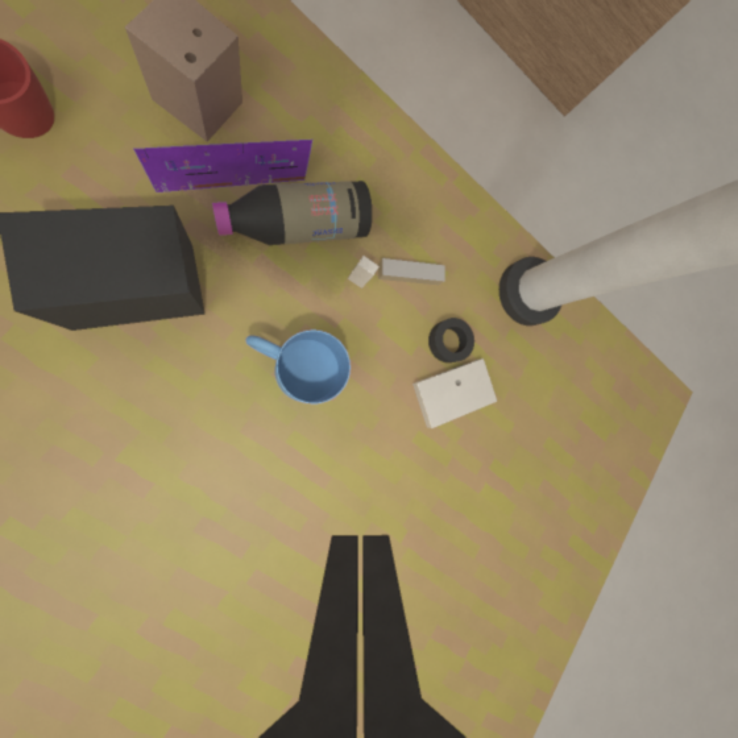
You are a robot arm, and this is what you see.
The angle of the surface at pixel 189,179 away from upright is 0 degrees.
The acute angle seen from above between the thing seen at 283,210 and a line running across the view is 12 degrees.
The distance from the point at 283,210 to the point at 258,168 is 6.6 centimetres.
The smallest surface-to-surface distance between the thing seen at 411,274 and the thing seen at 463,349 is 4.6 centimetres.
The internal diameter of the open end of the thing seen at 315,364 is 6.8 centimetres.
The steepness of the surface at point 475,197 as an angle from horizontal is 0 degrees.
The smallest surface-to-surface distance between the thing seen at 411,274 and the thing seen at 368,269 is 1.5 centimetres.
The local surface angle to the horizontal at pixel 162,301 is 89 degrees.
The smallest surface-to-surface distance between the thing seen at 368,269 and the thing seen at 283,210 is 2.9 centimetres.
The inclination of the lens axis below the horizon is 73 degrees.
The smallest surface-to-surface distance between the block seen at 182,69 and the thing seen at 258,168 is 1.4 centimetres.
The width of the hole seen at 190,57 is 1.0 centimetres.
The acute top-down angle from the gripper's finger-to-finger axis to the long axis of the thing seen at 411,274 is 0 degrees.
